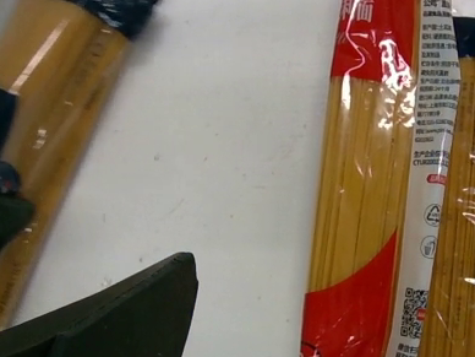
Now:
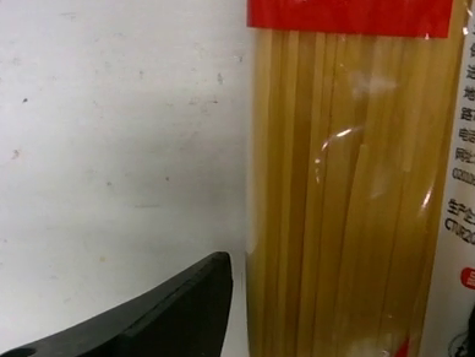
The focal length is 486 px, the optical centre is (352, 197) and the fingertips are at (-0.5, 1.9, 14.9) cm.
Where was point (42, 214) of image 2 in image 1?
[208, 190]
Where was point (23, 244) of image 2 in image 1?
[195, 206]
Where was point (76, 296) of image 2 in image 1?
[213, 237]
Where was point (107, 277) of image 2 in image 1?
[231, 227]
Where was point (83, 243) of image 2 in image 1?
[224, 207]
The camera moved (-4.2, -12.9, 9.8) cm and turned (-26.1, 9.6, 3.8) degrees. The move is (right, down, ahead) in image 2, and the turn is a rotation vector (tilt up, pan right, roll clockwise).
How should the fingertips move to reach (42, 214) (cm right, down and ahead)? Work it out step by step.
Match in image 1: (208, 190)
Lens distortion: small
Without the rotation = (208, 190) rotated by (26.1, -9.6, -3.8) degrees = (80, -45)
Shift in y = -45 - 214 = -259 px
Pixels from centre = -45 - 197 = -242 px
Depth = (focal length * move down - pixels from centre * move ahead) / shift = (486 * (-12.9) - (-242) * 9.8) / (-259) = (-6269.4 - (-2371.6)) / (-259) = -3897.8 / (-259) = 15.0 cm
Right of the camera ≈ -9.7 cm
Down from the camera ≈ 0.5 cm
From the fingertips = (right, down, depth) - fingertips = (-9.7, 0.5, 15.0) - (-0.5, 1.9, 14.9) = (-9.2, -1.4, 0.1) cm
Would closing now pinch that exact spot? no
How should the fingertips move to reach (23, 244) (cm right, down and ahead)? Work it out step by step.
Match in image 1: (195, 206)
Lens distortion: small
Without the rotation = (195, 206) rotated by (26.1, -9.6, -3.8) degrees = (69, -23)
Shift in y = -23 - 244 = -267 px
Pixels from centre = -23 - 197 = -220 px
Depth = (focal length * move down - pixels from centre * move ahead) / shift = (486 * (-12.9) - (-220) * 9.8) / (-267) = (-6269.4 - (-2156)) / (-267) = -4113.4 / (-267) = 15.4 cm
Right of the camera ≈ -10.6 cm
Down from the camera ≈ 1.5 cm
From the fingertips = (right, down, depth) - fingertips = (-10.6, 1.5, 15.4) - (-0.5, 1.9, 14.9) = (-10.1, -0.4, 0.5) cm
Would closing now pinch that exact spot? no
